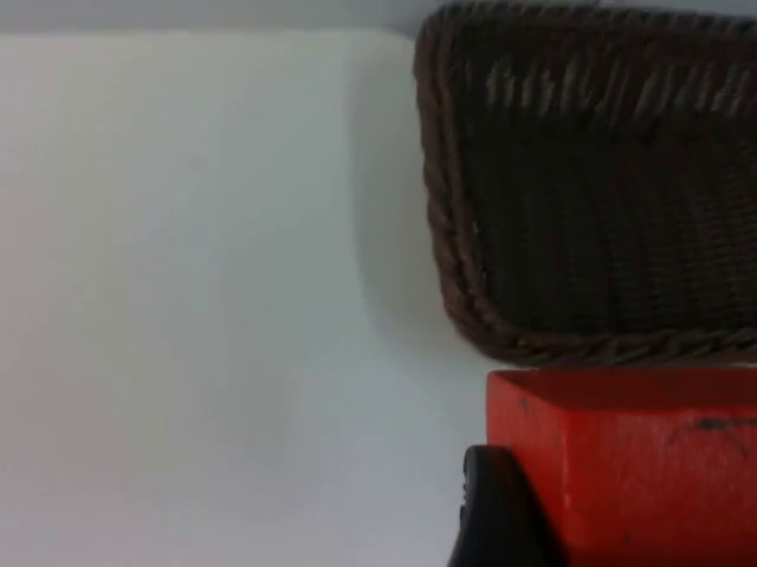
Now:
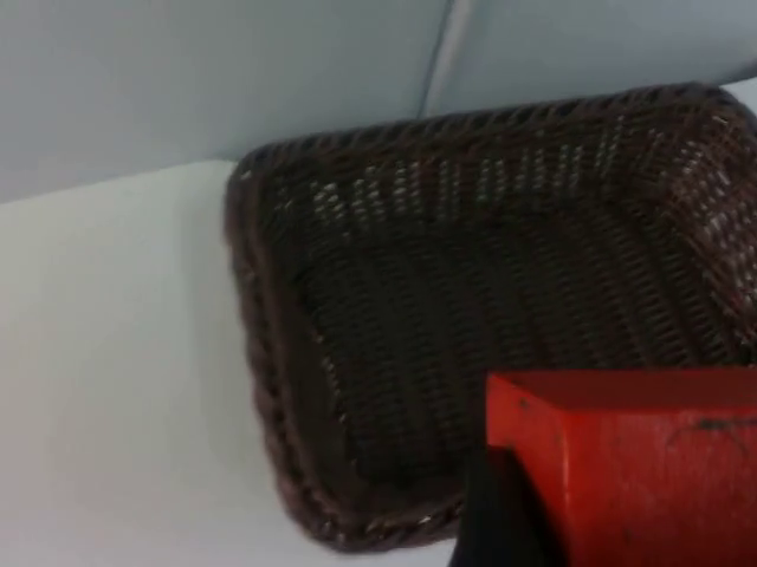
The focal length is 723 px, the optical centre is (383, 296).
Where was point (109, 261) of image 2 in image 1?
[282, 101]
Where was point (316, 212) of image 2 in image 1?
[487, 84]
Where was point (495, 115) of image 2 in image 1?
[677, 18]
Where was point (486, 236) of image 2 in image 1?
[638, 144]
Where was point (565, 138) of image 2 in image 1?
[737, 57]
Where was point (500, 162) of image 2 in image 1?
[670, 69]
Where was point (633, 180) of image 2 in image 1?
out of view
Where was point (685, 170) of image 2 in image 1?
out of view
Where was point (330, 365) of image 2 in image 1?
[477, 229]
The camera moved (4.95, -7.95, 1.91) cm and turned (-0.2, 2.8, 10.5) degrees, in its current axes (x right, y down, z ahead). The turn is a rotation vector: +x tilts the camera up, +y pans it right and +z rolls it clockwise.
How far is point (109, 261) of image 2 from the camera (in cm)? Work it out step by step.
Same point in image 1: (282, 101)
Lens distortion: small
Without the rotation = (282, 101) rotated by (0.2, -2.8, -10.5) degrees = (211, 122)
Shift in y = 122 - 261 = -139 px
Pixels from centre = 122 - 296 = -174 px
Depth = (focal length · move down - pixels from centre · move ahead) / shift = (723 · (-7.95) - (-174) · 1.91) / (-139) = (-5747.85 - (-332.34)) / (-139) = -5415.51 / (-139) = 39.0 cm
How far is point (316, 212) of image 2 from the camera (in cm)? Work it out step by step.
Same point in image 1: (487, 84)
Lens distortion: small
Without the rotation = (487, 84) rotated by (0.2, -2.8, -10.5) degrees = (411, 70)
Shift in y = 70 - 212 = -142 px
Pixels from centre = 70 - 296 = -226 px
Depth = (focal length · move down - pixels from centre · move ahead) / shift = (723 · (-7.95) - (-226) · 1.91) / (-142) = (-5747.85 - (-431.66)) / (-142) = -5316.19 / (-142) = 37.4 cm
